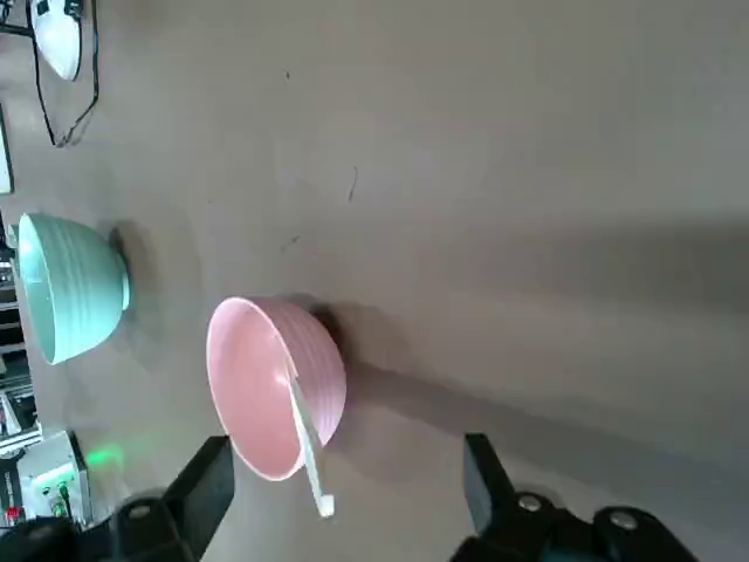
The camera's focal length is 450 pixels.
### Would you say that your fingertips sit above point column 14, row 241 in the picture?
No.

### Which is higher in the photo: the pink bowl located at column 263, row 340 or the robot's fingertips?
The pink bowl located at column 263, row 340 is higher in the photo.

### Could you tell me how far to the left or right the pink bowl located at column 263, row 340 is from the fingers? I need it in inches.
3.0 in left, more or less.

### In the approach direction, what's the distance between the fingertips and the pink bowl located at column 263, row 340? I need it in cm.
Roughly 18.0 cm.

